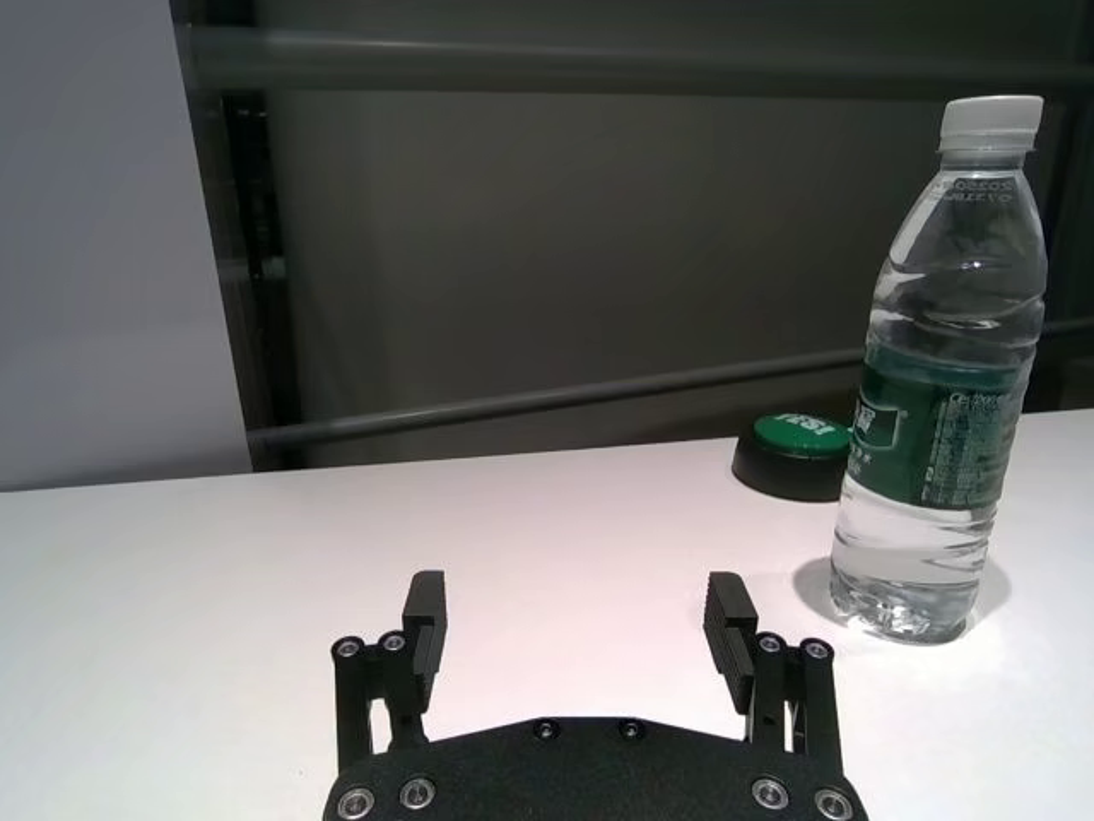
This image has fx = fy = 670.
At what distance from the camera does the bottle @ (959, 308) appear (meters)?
0.257
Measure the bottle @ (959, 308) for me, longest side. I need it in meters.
0.226
